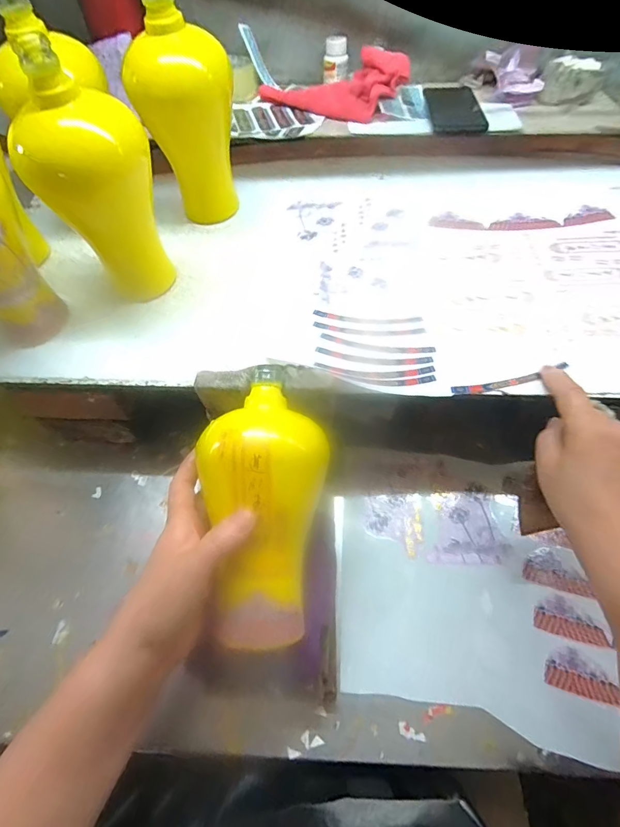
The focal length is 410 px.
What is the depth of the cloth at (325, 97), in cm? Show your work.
Edge pixels: (274, 104), (407, 55)
Physical span parallel to the image plane ≈ 21.6 cm
Span in pixels = √((407 - 274)² + (104 - 55)²) = 142 px
Depth = focal length × physical span / span in pixels = 410 × 21.6 / 142 = 62.4 cm
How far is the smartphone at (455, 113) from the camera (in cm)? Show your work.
Edge pixels: (426, 111), (483, 111)
Physical span parallel to the image plane ≈ 8.6 cm
Span in pixels = 483 - 426 = 57 px
Depth = focal length × physical span / span in pixels = 410 × 8.6 / 57 = 61.9 cm
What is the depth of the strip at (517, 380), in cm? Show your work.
Edge pixels: (451, 393), (567, 367)
Physical span parallel to the image plane ≈ 10.6 cm
Span in pixels = √((567 - 451)² + (393 - 367)²) = 119 px
Depth = focal length × physical span / span in pixels = 410 × 10.6 / 119 = 36.5 cm
